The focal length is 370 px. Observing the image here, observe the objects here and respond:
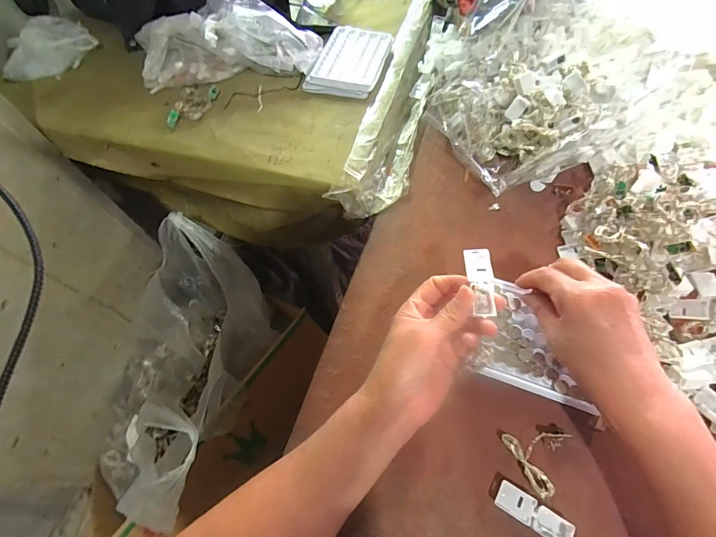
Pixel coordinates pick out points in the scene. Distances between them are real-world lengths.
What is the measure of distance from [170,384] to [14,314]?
246 millimetres

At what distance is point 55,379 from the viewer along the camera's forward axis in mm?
621

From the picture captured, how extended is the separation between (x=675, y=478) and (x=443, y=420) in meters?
0.154

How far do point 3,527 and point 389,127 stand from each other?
115.4 centimetres

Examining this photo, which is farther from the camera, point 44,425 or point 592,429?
point 44,425

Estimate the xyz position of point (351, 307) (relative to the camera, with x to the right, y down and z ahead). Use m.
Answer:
(-0.006, 0.040, 0.389)

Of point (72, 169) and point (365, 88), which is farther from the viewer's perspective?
point (72, 169)

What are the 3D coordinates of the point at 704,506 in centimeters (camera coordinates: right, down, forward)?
(21.1, 14.5, 22.7)

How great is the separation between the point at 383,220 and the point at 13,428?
0.654 m

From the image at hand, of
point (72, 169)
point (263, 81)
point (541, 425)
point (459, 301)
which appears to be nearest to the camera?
point (459, 301)

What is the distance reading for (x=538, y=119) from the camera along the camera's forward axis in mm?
417

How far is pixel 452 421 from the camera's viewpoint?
1.064ft

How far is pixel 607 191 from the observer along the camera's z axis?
38.6 cm

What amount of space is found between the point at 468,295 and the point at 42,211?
2.096 ft

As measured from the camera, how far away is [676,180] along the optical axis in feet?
1.247

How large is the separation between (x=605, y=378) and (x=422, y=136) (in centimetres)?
37.3

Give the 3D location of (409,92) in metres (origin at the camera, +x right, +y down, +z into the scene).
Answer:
(0.077, -0.266, 0.548)

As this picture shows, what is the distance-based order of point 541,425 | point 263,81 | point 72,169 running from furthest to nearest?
1. point 72,169
2. point 263,81
3. point 541,425

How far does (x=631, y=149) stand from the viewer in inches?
17.34

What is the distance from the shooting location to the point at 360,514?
0.299 meters

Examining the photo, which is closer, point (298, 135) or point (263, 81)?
point (298, 135)

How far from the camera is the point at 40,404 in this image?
60.5 cm

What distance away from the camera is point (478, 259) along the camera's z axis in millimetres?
300
